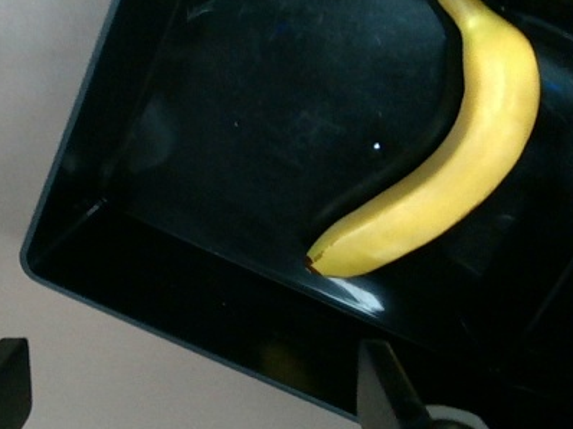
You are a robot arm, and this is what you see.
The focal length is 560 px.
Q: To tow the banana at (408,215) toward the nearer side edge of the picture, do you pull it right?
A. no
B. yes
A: B
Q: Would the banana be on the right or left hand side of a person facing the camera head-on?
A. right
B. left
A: B
